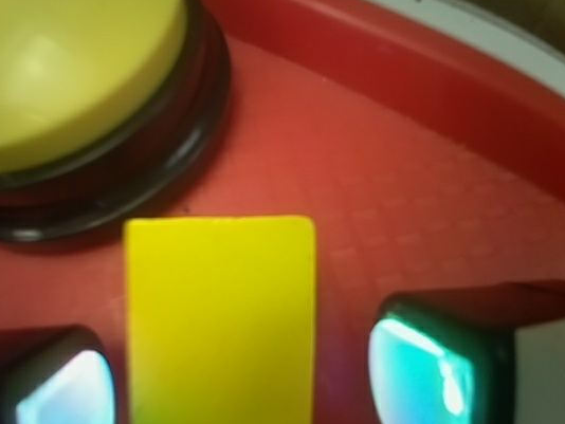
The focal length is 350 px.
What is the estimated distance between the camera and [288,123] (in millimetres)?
98

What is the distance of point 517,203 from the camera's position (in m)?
0.094

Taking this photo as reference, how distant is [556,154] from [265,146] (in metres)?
0.073

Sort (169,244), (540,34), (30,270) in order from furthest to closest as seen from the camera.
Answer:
(540,34) → (30,270) → (169,244)

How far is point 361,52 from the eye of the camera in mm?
94

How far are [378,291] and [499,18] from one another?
0.366 feet

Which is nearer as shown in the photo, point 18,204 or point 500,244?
point 18,204

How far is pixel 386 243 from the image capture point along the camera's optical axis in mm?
87

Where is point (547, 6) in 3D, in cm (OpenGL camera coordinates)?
(9.4, 7.2, -11.9)

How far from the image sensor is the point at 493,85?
0.085 metres

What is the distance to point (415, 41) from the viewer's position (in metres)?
0.088

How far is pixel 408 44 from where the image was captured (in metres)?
0.088

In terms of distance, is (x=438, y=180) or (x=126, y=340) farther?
(x=438, y=180)

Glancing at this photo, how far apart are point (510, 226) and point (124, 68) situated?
9.7 cm

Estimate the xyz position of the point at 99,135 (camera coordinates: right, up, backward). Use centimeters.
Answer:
(-3.5, 1.5, -6.3)

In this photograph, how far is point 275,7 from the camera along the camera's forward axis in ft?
0.315

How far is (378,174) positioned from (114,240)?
0.227ft

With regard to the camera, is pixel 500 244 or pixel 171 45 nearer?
pixel 171 45

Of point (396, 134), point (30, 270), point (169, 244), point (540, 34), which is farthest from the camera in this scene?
point (540, 34)

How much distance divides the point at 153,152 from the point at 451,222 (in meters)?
0.074

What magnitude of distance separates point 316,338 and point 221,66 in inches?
2.73

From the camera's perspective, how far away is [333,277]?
8.3cm

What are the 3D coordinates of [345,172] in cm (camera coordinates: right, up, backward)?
(1.6, 1.0, -9.3)
